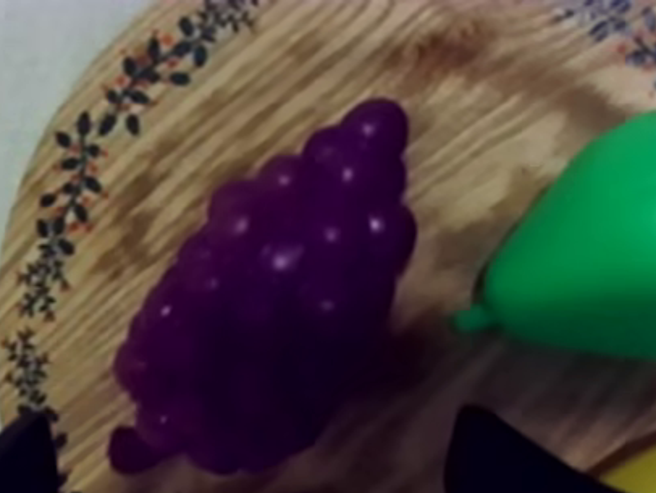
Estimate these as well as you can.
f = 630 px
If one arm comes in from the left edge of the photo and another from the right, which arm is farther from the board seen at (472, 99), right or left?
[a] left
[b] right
a

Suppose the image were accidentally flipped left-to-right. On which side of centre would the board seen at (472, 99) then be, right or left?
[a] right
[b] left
b

